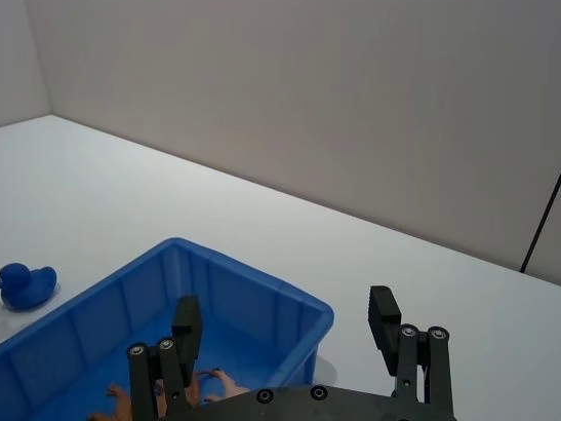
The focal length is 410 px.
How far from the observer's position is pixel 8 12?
0.76 metres

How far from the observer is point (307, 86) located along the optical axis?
535mm

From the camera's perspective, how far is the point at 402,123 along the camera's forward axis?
488 mm

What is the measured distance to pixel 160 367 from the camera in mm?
140

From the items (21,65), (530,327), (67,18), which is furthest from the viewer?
(21,65)

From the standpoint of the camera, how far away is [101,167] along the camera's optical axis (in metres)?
0.67

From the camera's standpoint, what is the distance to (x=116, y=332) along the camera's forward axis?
350 mm

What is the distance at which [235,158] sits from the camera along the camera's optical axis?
659mm

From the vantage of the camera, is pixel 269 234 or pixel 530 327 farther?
pixel 269 234

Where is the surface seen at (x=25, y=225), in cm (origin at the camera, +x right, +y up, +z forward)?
(-33.5, -2.0, 52.0)

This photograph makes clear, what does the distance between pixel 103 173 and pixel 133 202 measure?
0.12 metres

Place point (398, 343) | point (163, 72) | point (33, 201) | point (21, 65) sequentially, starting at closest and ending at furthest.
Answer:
point (398, 343)
point (33, 201)
point (163, 72)
point (21, 65)

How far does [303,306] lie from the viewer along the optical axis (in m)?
0.32

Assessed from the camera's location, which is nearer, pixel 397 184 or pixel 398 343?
pixel 398 343

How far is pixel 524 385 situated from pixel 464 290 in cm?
11.8

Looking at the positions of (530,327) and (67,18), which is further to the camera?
(67,18)

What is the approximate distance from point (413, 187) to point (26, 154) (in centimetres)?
66.0

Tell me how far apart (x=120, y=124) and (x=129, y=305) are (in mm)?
537

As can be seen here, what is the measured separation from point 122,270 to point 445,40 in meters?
0.40

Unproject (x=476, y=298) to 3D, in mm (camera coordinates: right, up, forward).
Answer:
(209, -94, 435)

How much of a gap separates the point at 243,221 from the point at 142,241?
0.437 feet

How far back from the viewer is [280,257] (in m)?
0.48

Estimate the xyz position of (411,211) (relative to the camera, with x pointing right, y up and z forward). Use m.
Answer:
(0.171, -0.001, 0.529)
